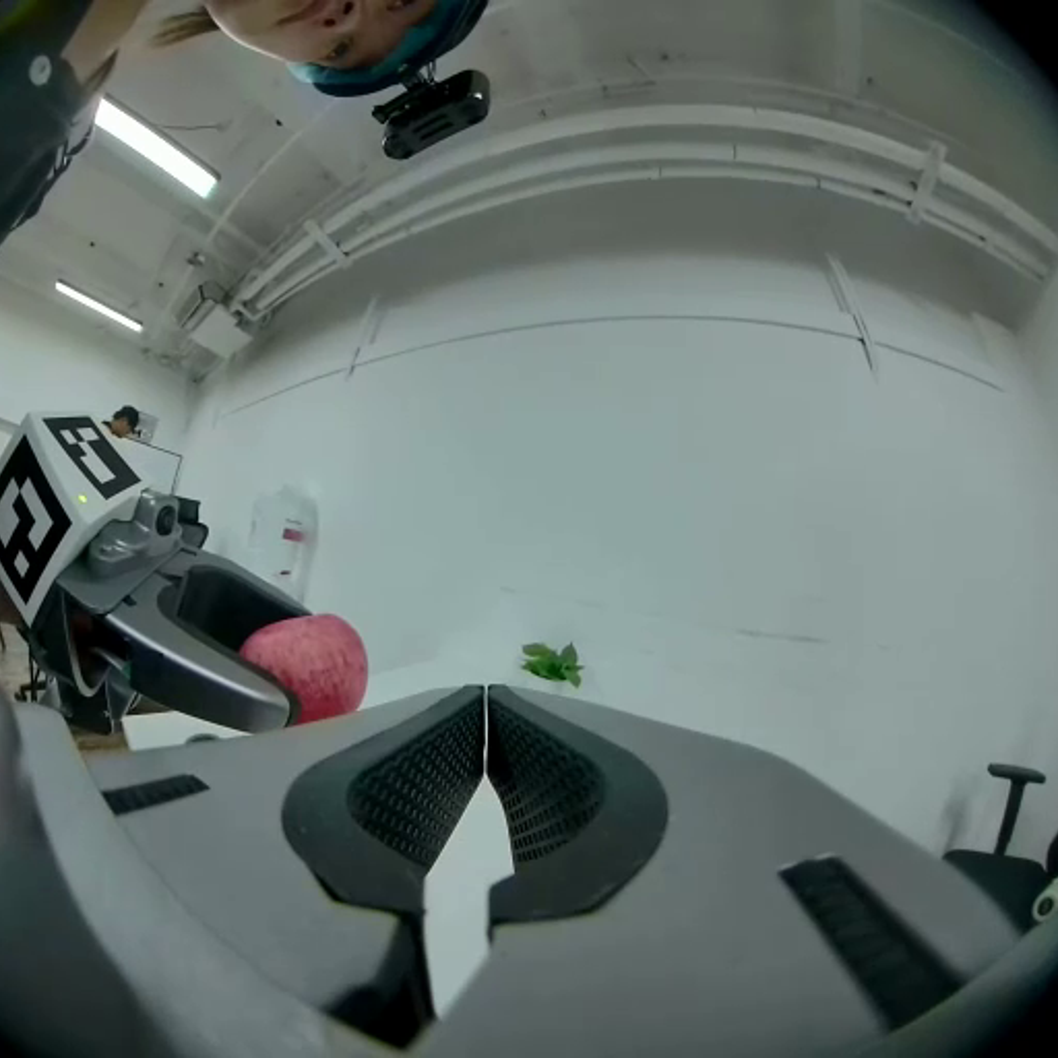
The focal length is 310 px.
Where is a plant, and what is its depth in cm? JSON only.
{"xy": [563, 666], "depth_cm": 80.5}
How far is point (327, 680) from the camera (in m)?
0.14
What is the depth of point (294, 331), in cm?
214.3
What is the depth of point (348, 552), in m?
1.33
